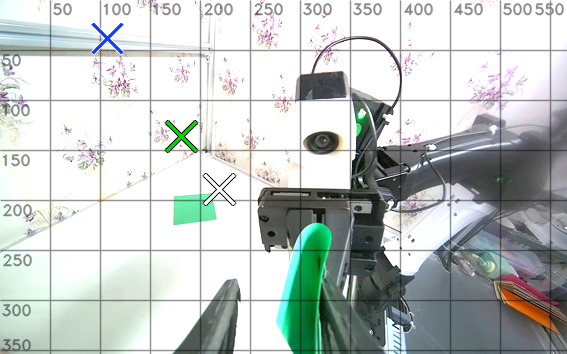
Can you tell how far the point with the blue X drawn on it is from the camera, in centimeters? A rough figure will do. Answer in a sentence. That's 45 centimeters.
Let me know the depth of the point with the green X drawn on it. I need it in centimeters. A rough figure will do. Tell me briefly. About 80 centimeters.
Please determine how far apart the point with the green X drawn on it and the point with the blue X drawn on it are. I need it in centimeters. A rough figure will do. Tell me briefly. Estimated: 38 centimeters.
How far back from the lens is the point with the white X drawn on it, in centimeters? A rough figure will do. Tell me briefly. Roughly 71 centimeters from the viewpoint.
